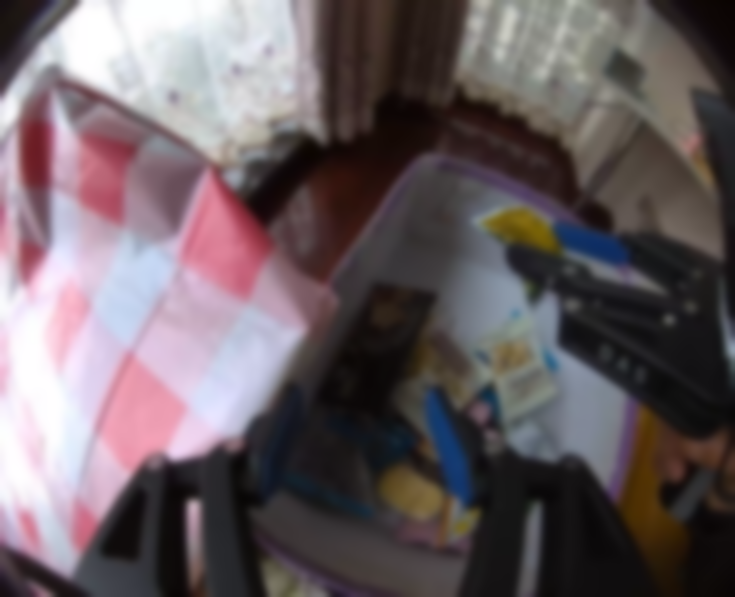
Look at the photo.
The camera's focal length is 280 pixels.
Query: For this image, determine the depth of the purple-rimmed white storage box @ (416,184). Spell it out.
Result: twenty-two centimetres
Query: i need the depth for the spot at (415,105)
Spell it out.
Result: one hundred twenty centimetres
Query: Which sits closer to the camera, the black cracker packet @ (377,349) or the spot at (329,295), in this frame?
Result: the spot at (329,295)
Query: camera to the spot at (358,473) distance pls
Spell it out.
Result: twenty centimetres
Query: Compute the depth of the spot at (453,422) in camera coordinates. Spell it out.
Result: nine centimetres
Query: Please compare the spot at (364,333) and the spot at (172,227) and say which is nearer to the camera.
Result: the spot at (172,227)
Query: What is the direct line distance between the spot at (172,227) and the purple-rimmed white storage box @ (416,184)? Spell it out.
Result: nineteen centimetres
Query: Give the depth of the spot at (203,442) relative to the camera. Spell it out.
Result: ten centimetres
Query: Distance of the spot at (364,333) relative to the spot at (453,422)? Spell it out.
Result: sixteen centimetres
